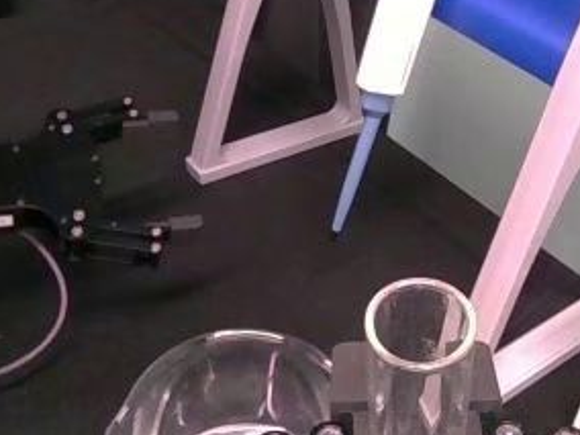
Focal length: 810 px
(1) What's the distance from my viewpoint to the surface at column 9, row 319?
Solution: 52.7cm
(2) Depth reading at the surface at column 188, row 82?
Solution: 75.6cm
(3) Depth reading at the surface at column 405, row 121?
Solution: 114.2cm
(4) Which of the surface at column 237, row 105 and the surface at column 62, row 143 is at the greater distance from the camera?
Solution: The surface at column 237, row 105
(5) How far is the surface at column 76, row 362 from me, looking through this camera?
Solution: 50.6cm
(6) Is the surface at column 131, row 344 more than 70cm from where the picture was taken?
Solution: No
